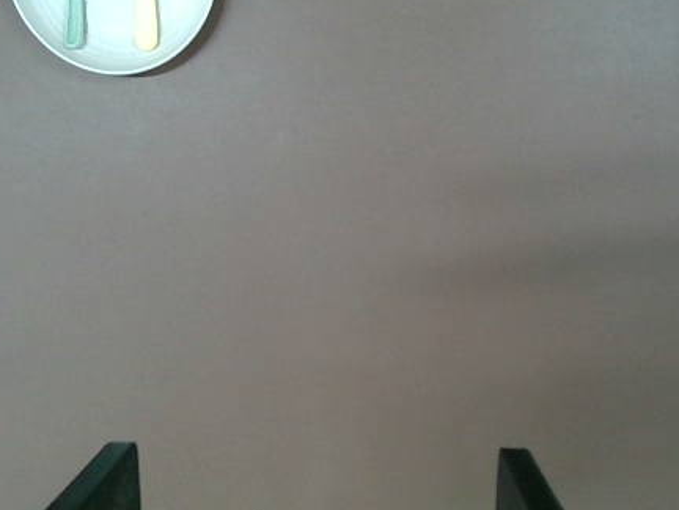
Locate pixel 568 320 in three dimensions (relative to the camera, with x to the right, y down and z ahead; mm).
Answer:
(250, 71, 658)

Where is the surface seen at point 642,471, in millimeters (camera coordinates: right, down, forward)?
(352, 251, 694)

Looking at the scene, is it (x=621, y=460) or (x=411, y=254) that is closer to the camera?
(x=411, y=254)

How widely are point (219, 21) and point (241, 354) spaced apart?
1.136 feet

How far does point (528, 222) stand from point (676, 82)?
204mm

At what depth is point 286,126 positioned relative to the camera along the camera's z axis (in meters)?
0.62

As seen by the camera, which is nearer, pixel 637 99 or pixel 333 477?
pixel 637 99

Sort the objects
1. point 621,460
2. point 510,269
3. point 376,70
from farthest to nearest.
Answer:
point 621,460, point 510,269, point 376,70

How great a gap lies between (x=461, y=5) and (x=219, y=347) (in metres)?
0.43

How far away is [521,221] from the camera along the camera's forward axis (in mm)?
637

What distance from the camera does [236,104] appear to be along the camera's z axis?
2.024ft

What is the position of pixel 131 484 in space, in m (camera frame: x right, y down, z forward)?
(-0.050, 0.056, 0.149)

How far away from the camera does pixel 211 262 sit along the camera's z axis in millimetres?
649

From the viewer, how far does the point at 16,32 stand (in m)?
0.60

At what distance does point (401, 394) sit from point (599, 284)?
0.811ft

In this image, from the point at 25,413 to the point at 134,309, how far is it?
6.97 inches

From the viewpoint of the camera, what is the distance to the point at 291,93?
61.4 centimetres

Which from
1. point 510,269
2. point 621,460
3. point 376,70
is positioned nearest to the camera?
point 376,70

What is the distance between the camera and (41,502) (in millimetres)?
709

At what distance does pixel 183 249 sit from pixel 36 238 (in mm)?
153

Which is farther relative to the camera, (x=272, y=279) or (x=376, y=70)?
(x=272, y=279)

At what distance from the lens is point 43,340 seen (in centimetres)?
66.8

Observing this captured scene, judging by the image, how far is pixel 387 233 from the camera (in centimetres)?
64.2
